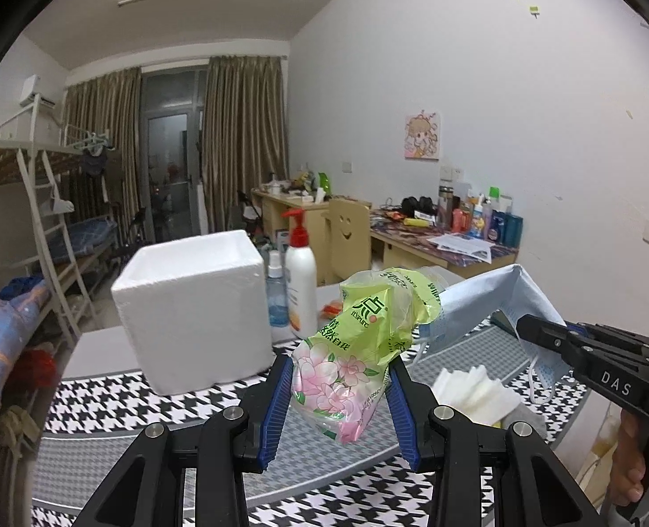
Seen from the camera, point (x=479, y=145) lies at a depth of 45.0 in.
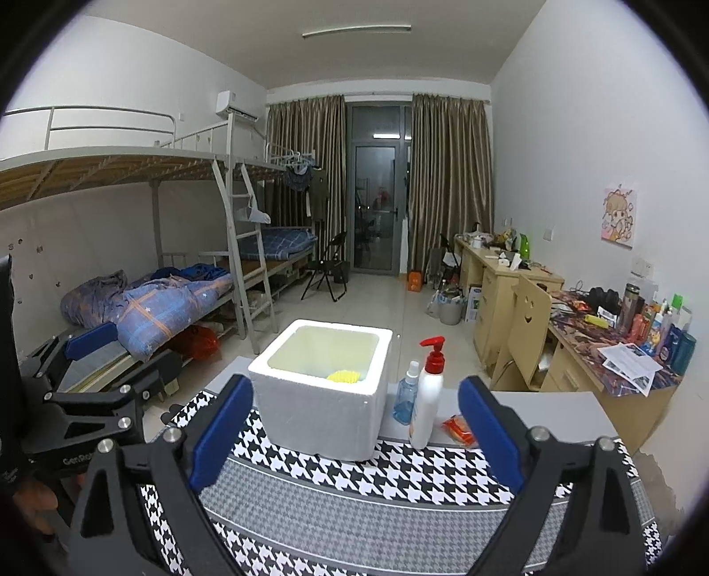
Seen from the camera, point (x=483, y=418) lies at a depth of 3.5 in.
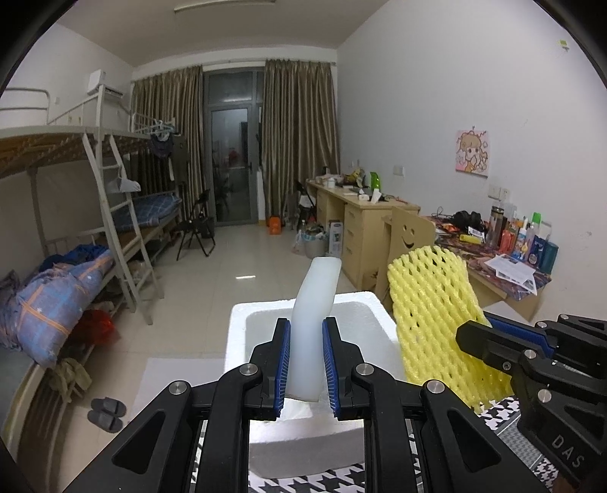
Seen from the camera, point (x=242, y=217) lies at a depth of 145.4 in.
